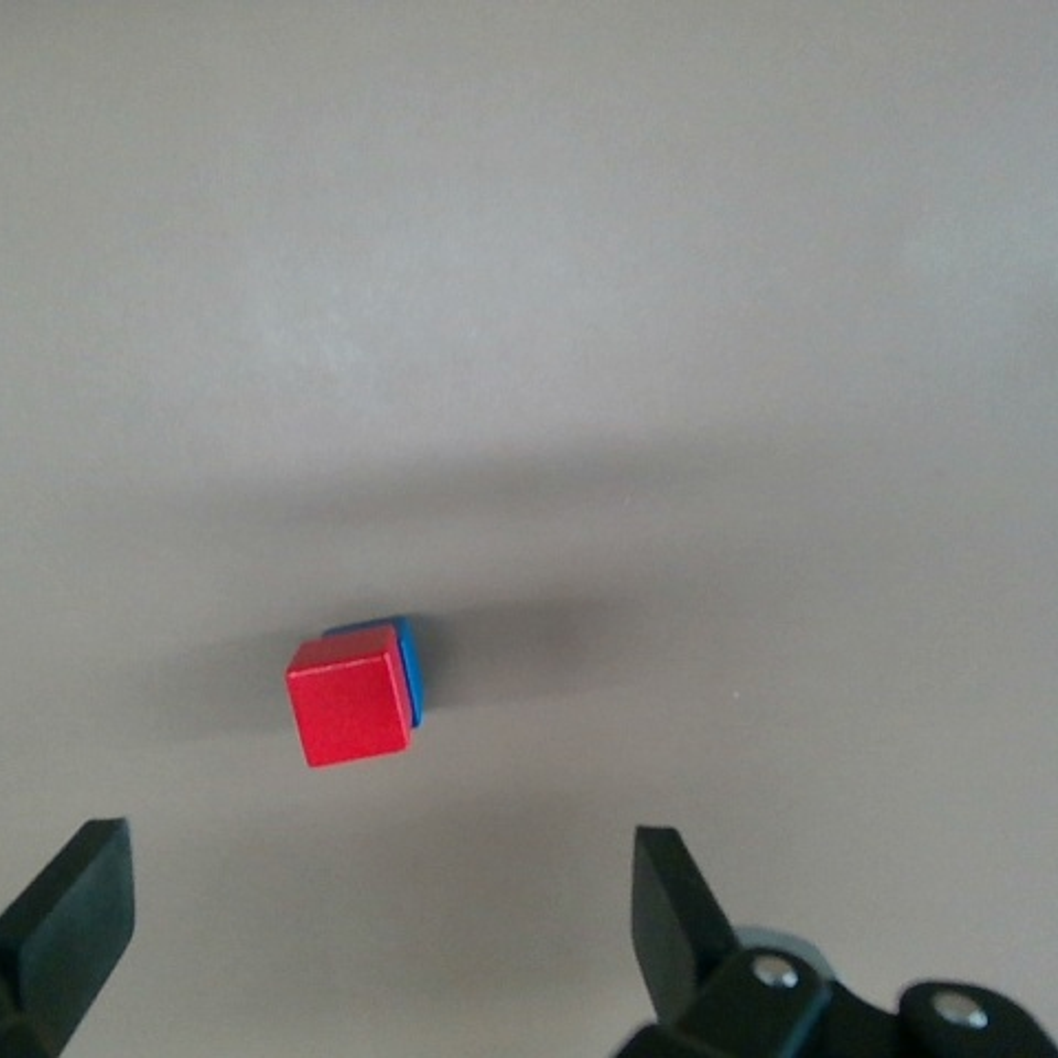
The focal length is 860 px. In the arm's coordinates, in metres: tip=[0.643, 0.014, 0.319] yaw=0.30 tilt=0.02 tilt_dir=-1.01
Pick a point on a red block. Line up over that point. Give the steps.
Red block: pixel (349, 693)
Spot straight below the gripper: (419, 563)
Error right in the picture ≈ -0.031 m
Error up in the picture ≈ -0.044 m
Picture right, in the arm's axes = (cos(yaw), sin(yaw)) = (cos(0.30), sin(0.30)) = (0.955, 0.296)
Picture up, in the arm's axes = (-sin(yaw), cos(yaw)) = (-0.296, 0.955)
Move = error right · picture right + error up · picture up = -0.031 · (0.955, 0.296) + (-0.044) · (-0.296, 0.955) = (-0.017, -0.051) m
Goal = tip + move = (0.643, 0.014) + (-0.017, -0.051) = (0.626, -0.037) m
Length of the move = √((-0.017)² + (-0.051)²) = 0.054 m
Lined up to begin with (within 0.02 m)? 0.054 ≥ 0.02, so no
